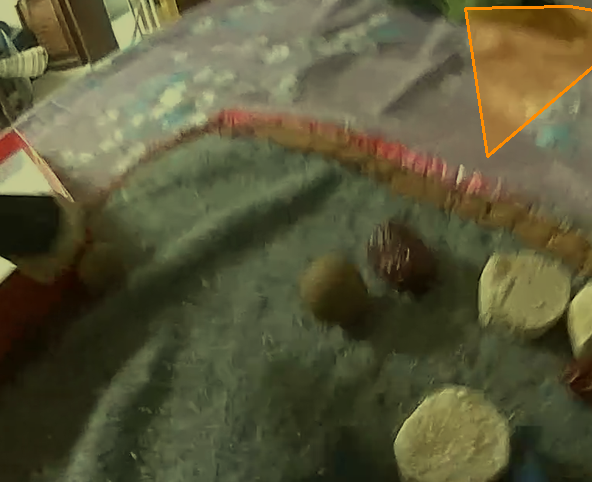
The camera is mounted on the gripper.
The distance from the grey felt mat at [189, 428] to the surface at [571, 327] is 124 mm.
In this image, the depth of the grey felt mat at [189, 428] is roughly 145 mm.
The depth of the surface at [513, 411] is 119 mm.
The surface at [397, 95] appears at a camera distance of 259 mm.
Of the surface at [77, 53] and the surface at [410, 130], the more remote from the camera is the surface at [77, 53].
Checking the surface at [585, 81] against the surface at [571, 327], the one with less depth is the surface at [571, 327].
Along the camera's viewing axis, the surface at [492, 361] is 132 mm out.
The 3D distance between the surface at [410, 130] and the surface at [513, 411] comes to 148 mm.
